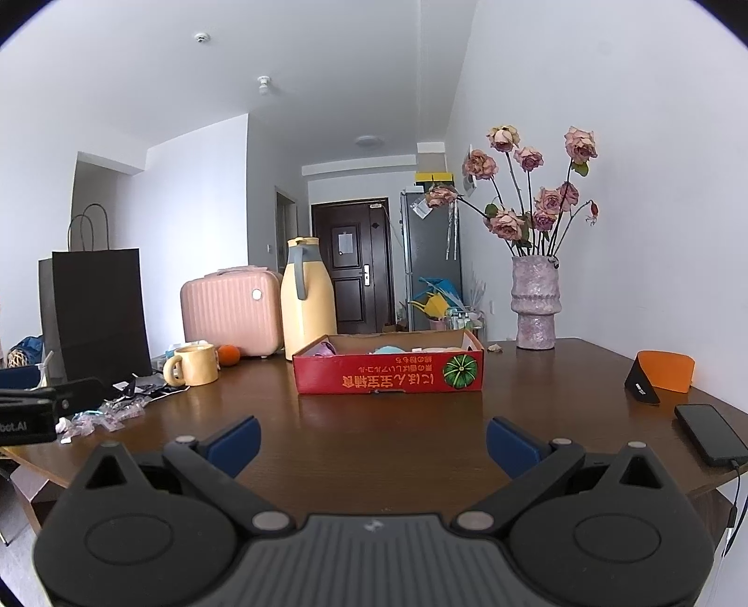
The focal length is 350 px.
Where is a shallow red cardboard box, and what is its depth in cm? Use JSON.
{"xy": [388, 373], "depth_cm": 57.3}
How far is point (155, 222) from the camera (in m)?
2.970
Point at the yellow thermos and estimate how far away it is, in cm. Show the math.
Location: (306, 303)
Edges: (280, 300), (334, 295)
Apparent size = sqrt((334 - 280)^2 + (300 - 295)^2) = 54 px
True size: about 13.5 cm
Depth = focal length * true size / apparent size = 350 * 13.5 / 54 = 87.5 cm
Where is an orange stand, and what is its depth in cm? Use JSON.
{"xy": [664, 376], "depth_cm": 44.1}
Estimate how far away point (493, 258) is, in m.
2.053
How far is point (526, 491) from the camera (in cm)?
6.5
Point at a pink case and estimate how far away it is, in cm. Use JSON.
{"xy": [232, 310], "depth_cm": 88.4}
